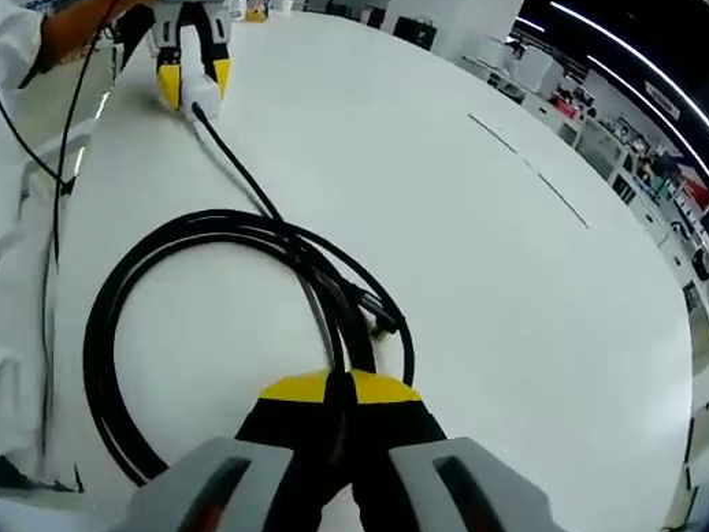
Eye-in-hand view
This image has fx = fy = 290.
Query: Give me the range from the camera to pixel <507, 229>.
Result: Seen from the camera, pixel <507, 229> lies at a depth of 25.0cm.
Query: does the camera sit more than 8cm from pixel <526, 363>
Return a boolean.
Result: true
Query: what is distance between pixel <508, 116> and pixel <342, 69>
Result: The distance of pixel <508, 116> from pixel <342, 69> is about 45.1cm.
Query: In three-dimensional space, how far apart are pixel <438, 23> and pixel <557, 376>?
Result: The direct distance between pixel <438, 23> and pixel <557, 376> works out to 334.8cm.
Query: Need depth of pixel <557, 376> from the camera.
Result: Pixel <557, 376> has a depth from the camera of 16.2cm.
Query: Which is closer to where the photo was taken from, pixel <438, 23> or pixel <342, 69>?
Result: Of pixel <438, 23> and pixel <342, 69>, nearest the camera position is pixel <342, 69>.
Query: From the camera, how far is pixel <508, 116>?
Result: Pixel <508, 116> has a depth from the camera of 59.8cm.
